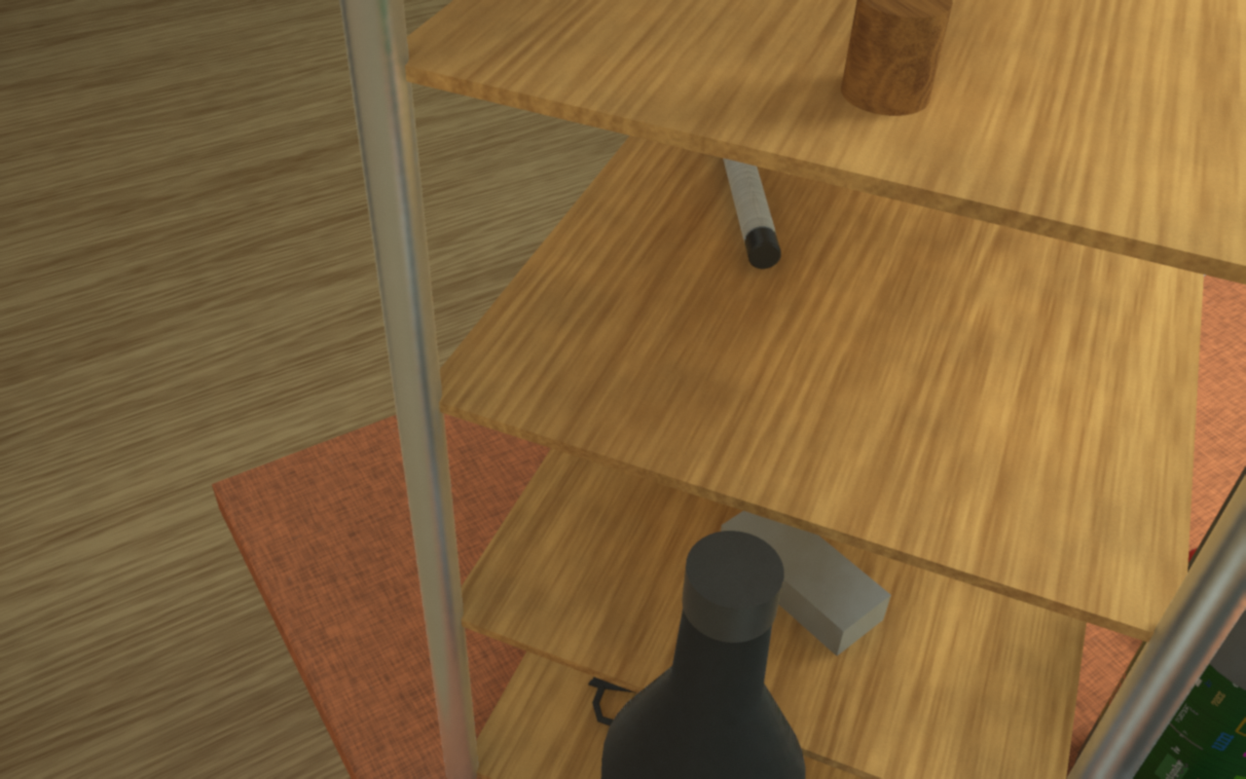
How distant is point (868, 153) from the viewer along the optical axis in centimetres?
30.9

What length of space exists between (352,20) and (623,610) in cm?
30.2

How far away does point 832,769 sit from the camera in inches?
24.51

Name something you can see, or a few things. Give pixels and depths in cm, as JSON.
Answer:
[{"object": "marker", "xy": [753, 214], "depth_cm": 50.4}]

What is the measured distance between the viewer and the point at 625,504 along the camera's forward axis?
1.893 ft

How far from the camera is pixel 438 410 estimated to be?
1.415ft

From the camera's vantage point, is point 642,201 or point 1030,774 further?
point 642,201

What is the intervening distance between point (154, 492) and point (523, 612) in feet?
4.152

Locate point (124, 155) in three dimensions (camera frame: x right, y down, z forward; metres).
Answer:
(-0.996, -0.467, 2.278)

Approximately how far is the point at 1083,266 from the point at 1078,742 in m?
0.294

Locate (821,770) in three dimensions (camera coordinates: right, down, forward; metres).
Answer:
(0.108, 0.208, 0.622)

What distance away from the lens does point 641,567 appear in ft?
1.798

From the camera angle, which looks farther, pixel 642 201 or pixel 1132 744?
pixel 642 201

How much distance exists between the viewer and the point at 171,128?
2.361 meters

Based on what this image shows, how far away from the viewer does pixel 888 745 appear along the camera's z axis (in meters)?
0.482

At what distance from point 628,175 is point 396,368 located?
188 millimetres

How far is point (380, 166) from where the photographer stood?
354mm
